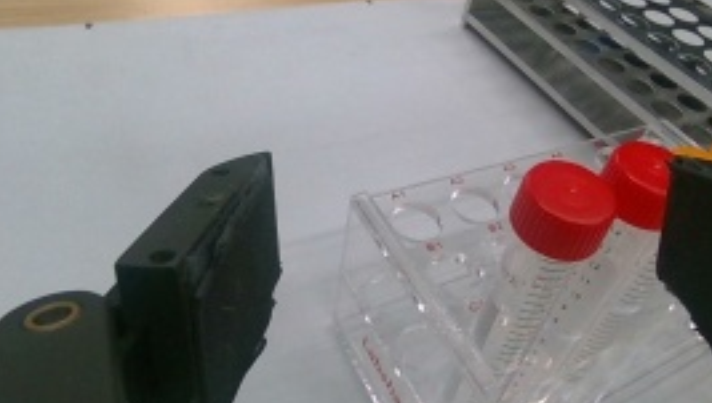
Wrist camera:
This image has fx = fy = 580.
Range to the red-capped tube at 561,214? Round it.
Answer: 11 cm.
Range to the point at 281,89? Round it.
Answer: 35 cm.
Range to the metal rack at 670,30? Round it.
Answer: 32 cm.
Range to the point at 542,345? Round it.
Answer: 16 cm.
